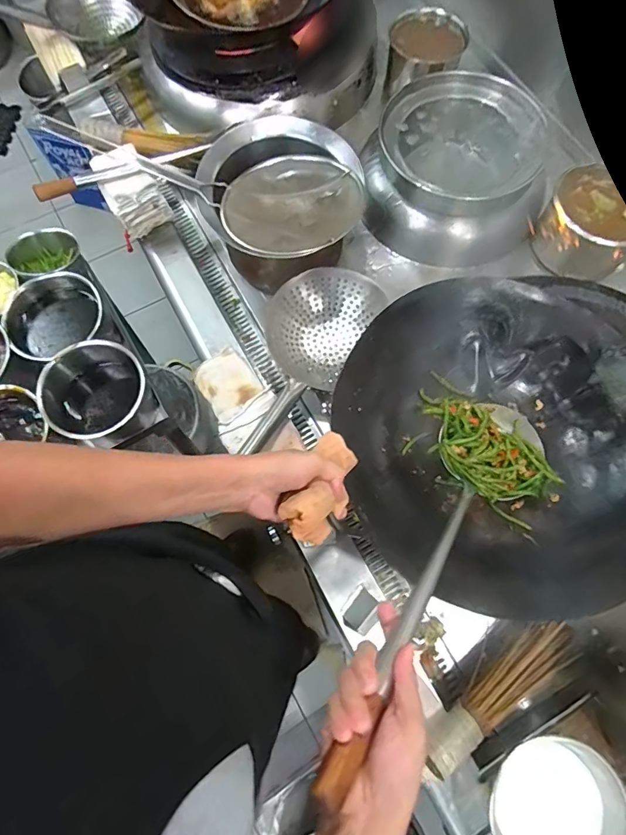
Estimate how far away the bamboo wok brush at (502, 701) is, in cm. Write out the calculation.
Edge pixels: (426, 764), (570, 628)
Actual size across the view ≈ 28.2 cm
Size in the image = √((570 − 426)² + (764 − 628)²) = 198 px
Focal length ≈ 450 px
Distance = focal length × actual size ÷ size in the image = 450 × 28.2 ÷ 198 = 64.1 cm
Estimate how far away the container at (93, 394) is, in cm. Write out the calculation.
Edge pixels: (45, 421), (144, 369)
Actual size across the view ≈ 18.8 cm
Size in the image = √((144 − 45)² + (421 − 369)²) = 112 px
Distance = focal length × actual size ÷ size in the image = 450 × 18.8 ÷ 112 = 75.5 cm
